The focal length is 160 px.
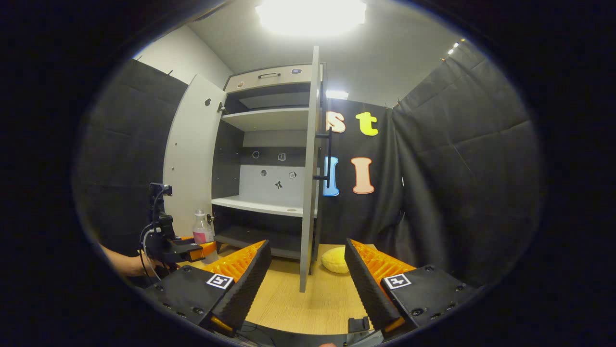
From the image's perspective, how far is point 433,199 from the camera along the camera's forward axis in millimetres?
672

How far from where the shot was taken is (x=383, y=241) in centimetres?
102.1

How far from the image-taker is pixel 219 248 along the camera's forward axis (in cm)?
71.1

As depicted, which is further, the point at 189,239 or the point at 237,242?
the point at 237,242

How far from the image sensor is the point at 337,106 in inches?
45.49

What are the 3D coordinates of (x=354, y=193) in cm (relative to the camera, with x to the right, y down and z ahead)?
(33.3, 14.0, 106.7)

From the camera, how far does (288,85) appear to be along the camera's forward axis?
1.882ft

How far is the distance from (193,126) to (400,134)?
4.411ft

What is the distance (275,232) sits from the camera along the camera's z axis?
91.0 cm

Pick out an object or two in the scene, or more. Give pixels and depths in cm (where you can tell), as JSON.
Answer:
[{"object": "bottle", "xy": [201, 235], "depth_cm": 27.5}, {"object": "black bar handle", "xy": [328, 156]}, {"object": "wooden table", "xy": [308, 304]}]

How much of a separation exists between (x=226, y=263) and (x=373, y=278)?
0.349 ft

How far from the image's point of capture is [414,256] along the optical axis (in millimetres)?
696

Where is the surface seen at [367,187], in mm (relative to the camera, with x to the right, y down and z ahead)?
(433, 86, 1064)

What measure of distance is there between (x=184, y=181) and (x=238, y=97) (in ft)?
1.766

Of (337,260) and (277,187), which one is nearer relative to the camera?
(337,260)

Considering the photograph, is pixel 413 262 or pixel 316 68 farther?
pixel 413 262

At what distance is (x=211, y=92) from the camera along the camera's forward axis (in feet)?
1.584

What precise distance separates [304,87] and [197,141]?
530mm
